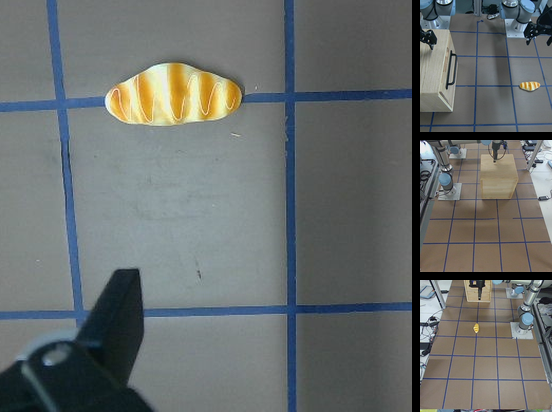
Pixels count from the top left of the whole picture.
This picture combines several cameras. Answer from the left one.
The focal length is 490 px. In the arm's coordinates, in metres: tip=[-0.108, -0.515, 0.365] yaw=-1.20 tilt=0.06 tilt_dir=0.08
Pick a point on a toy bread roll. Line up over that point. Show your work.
Toy bread roll: at (173, 95)
Where the gripper would land: (268, 141)
Offset right in the image ≈ -0.094 m
Offset up in the image ≈ 0.049 m
Image right, in the arm's axes = (cos(yaw), sin(yaw)) = (cos(-1.20), sin(-1.20)) = (0.362, -0.932)
Image up, in the arm's axes = (-sin(yaw), cos(yaw)) = (0.932, 0.362)
Move = offset right · image right + offset up · image up = -0.094 · (0.362, -0.932) + 0.049 · (0.932, 0.362) = (0.012, 0.105) m
Target = tip + move = (-0.108, -0.515) + (0.012, 0.105) = (-0.096, -0.410) m
Distance to move = √(0.012² + 0.105²) = 0.106 m
Lined up to begin with (within 0.02 m)? 0.106 ≥ 0.02, so no
